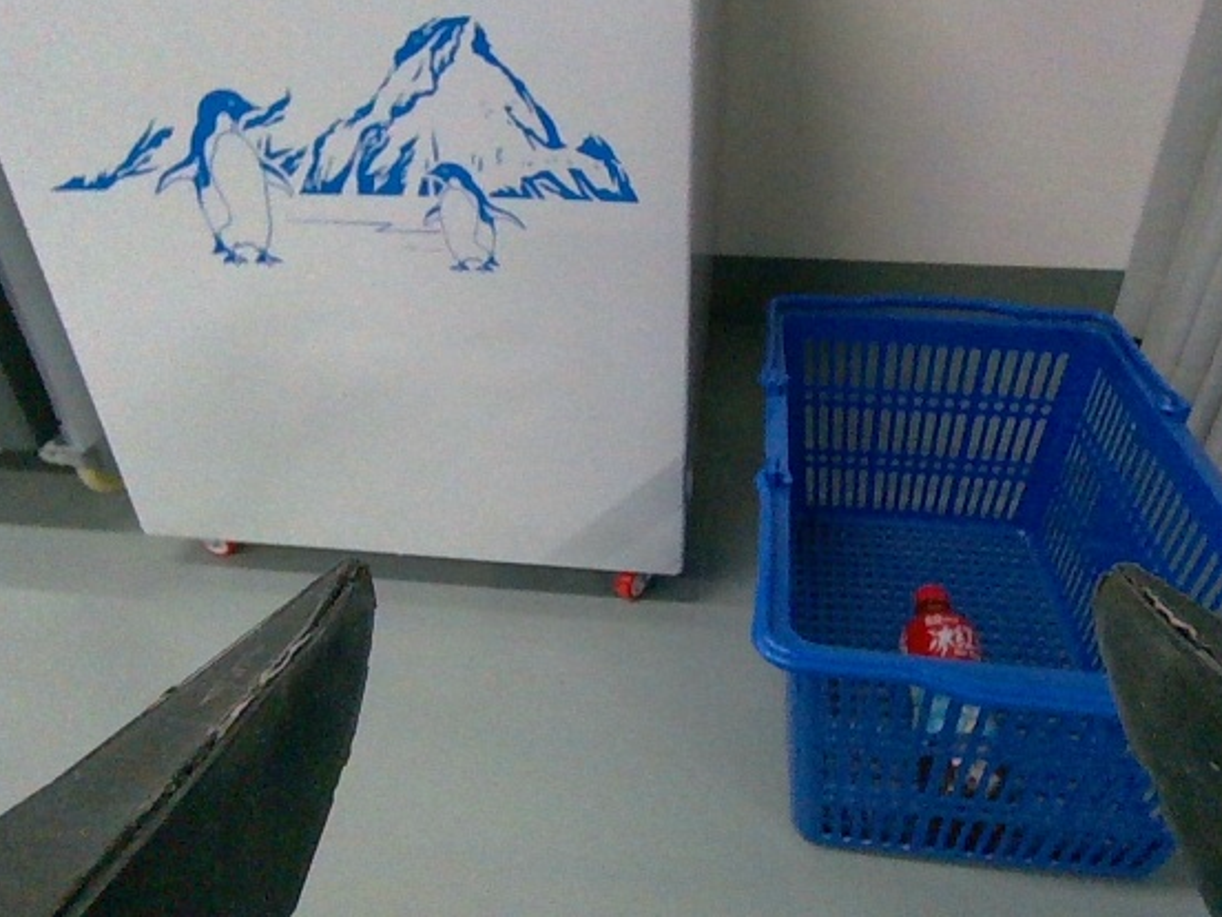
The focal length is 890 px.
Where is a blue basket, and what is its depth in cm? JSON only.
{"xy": [771, 497], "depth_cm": 64.8}
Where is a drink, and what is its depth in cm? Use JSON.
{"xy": [941, 634], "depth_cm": 73.3}
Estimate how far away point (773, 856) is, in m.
0.653
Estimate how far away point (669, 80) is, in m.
0.584
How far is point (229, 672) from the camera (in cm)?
7.9
